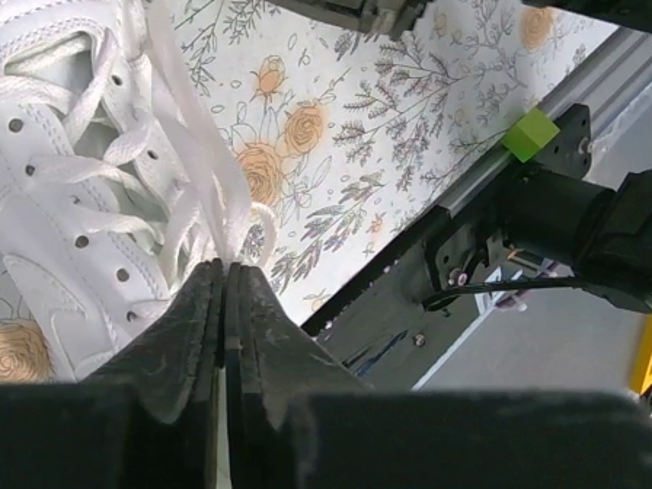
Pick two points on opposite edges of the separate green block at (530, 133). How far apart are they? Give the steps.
True size ≈ 3.6 cm
Edges: (511, 153), (547, 117)
Size in the image = √((547 − 511)² + (153 − 117)²) = 51 px
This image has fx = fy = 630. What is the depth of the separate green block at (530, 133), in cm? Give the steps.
Distance from the camera = focal length × true size ÷ size in the image = 630 × 3.6 ÷ 51 = 44.5 cm
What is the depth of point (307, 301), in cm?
38.7
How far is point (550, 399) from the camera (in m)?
0.033
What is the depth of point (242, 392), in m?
0.074
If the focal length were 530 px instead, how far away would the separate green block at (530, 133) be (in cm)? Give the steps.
Distance from the camera = focal length × true size ÷ size in the image = 530 × 3.6 ÷ 51 = 37.4 cm
